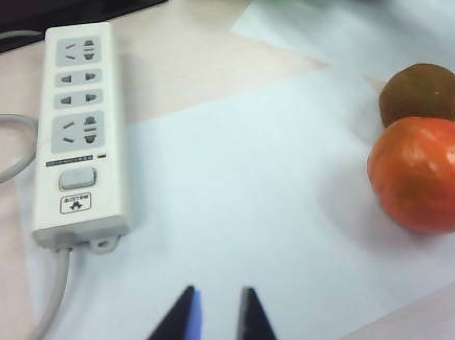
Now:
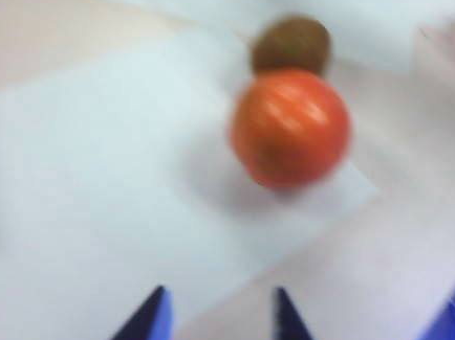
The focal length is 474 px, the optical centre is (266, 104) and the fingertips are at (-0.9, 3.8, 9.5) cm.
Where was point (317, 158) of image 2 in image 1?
out of view
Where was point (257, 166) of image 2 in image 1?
[397, 207]
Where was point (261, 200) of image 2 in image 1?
[397, 240]
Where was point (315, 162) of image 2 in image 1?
out of view
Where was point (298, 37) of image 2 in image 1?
[430, 84]
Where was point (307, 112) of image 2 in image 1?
[452, 156]
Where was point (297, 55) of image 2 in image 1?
[428, 103]
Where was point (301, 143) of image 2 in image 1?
[445, 187]
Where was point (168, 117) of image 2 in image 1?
[305, 151]
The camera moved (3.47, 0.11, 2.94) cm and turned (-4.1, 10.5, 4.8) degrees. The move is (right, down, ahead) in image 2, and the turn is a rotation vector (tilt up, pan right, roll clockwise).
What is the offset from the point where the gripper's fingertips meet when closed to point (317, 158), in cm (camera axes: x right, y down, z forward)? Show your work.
In image 1: out of view, so can't triangulate
Estimated depth ~ 26.5 cm
Right of the camera = (x - centre x) * depth / focal length = (317 - 266) * 26.5 / 474 = 2.9 cm
Down from the camera = (y - centre y) * depth / focal length = (158 - 104) * 26.5 / 474 = 3.0 cm
Offset = (right, down, depth) - fingertips = (2.9, 3.0, 26.5) - (-0.9, 3.8, 9.5) = (3.8, -0.8, 17.0) cm
Between the fingers? no
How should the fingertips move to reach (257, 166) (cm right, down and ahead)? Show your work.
In image 1: (397, 207)
Lens distortion: small
Corrected for the turn = (397, 207) rotated by (4.1, -10.5, -4.8) degrees = (312, 162)
Disparity in x = 312 - 257 = 55 px
Pixels from centre = 312 - 266 = 46 px
Depth = (focal length * move right - pixels from centre * move ahead) / disparity = (474 * 3.47 - 46 * 2.94) / 55 = (1644.78 - 135.24) / 55 = 1509.54 / 55 = 27.4 cm
Right of the camera = (x - centre x) * depth / focal length = (257 - 266) * 27.4 / 474 = -0.5 cm
Down from the camera = (y - centre y) * depth / focal length = (166 - 104) * 27.4 / 474 = 3.6 cm
Offset = (right, down, depth) - fingertips = (-0.5, 3.6, 27.4) - (-0.9, 3.8, 9.5) = (0.4, -0.2, 17.9) cm
Between the fingers? no
